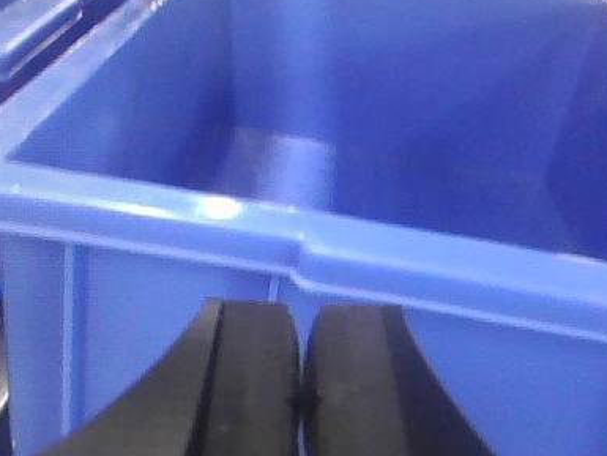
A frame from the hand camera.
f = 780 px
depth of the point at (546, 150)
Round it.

0.70 metres

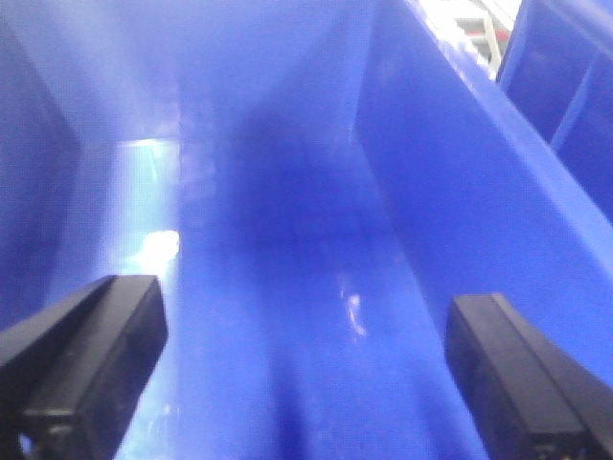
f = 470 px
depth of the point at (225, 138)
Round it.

0.50 metres

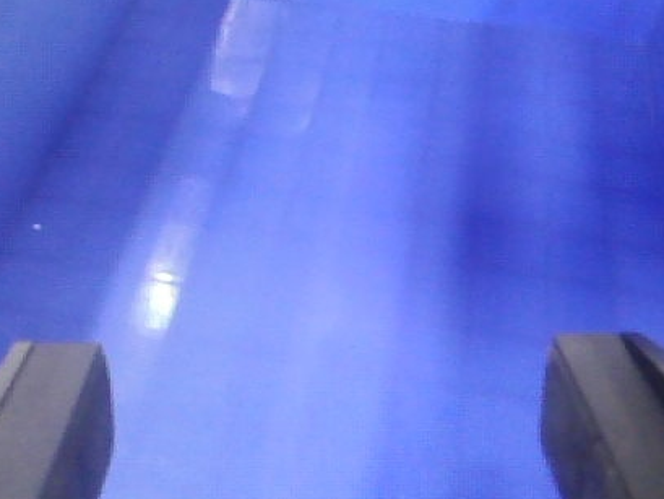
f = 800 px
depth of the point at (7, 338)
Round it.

0.35 metres

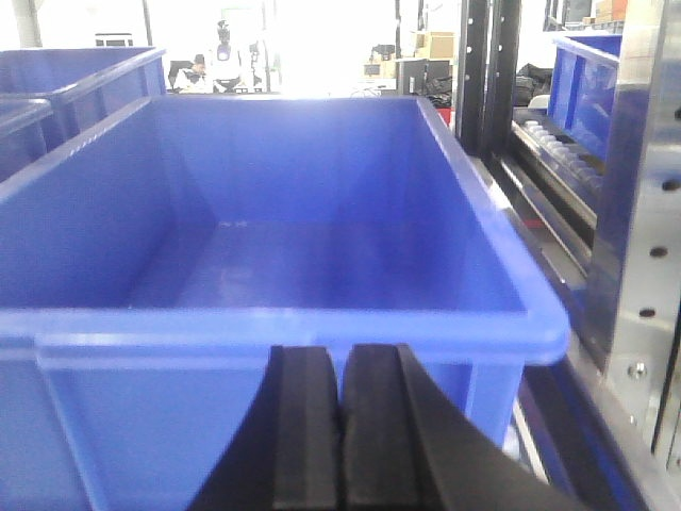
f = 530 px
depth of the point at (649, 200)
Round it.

0.38 metres

